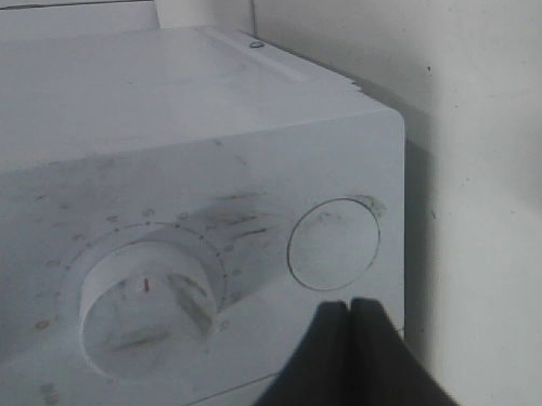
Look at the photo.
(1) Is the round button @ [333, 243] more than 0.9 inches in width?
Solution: Yes
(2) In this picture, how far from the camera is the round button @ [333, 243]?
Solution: Around 19.0 centimeters
